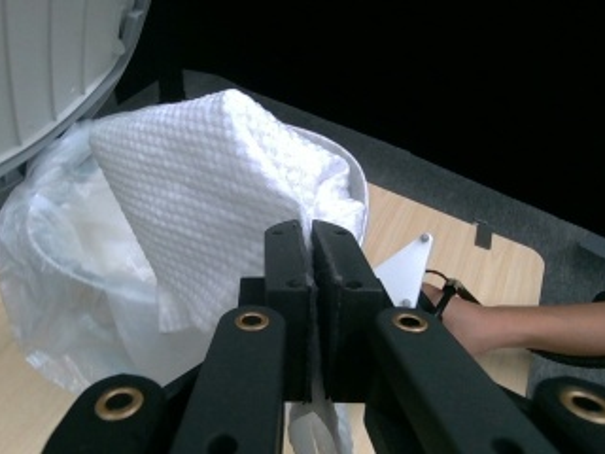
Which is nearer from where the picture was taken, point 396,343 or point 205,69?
point 396,343

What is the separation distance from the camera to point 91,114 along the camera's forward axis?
0.293 meters

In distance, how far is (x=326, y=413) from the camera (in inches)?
3.48

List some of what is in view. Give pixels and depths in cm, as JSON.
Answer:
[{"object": "folded white paper towel", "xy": [210, 210], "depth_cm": 13.8}]

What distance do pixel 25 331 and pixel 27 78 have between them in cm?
15.2

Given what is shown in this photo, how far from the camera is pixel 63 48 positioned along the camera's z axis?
9.05 inches

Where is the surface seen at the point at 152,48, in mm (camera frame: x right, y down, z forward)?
(-638, -759, 1689)

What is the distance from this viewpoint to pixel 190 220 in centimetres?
14.3

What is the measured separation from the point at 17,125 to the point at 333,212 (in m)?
0.199

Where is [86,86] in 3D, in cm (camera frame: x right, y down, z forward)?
(-15.2, -9.9, 27.5)

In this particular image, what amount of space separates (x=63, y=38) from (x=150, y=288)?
0.154 metres

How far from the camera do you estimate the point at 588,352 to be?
16.66 inches

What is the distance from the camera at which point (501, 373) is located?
471mm

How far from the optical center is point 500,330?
0.414 metres

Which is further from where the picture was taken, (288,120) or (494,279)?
(288,120)

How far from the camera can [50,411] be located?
0.377 meters

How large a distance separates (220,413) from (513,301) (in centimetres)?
56.6
